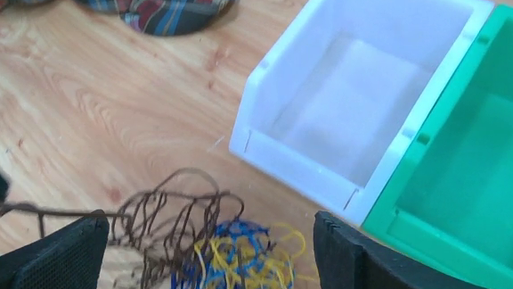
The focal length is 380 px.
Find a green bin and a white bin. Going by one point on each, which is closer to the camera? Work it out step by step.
Green bin: pixel (490, 209), depth ≈ 29.1 cm
White bin: pixel (346, 82), depth ≈ 35.4 cm
Comparison: 29.1 < 35.4
Answer: green bin
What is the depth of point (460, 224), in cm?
29.1
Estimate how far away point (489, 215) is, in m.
0.289
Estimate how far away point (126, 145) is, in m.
0.373
